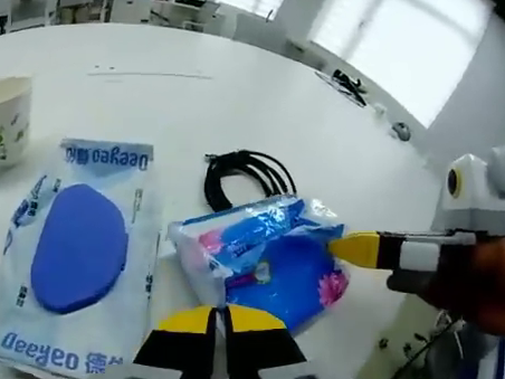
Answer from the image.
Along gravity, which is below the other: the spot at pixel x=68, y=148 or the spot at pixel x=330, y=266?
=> The spot at pixel x=68, y=148 is lower.
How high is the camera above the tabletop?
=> The camera is at 7.1in.
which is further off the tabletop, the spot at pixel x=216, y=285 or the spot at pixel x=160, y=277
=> It's the spot at pixel x=216, y=285.
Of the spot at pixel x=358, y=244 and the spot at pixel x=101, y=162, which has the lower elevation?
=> The spot at pixel x=101, y=162 is lower.
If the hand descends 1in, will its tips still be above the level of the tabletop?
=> Yes
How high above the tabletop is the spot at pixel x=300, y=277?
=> It's 2.0in up.
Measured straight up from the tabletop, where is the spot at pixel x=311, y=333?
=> Its height is 0.0in.
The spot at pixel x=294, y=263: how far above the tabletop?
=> Its height is 2.1in.
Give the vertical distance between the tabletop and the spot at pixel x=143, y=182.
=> It's 0.6in up.
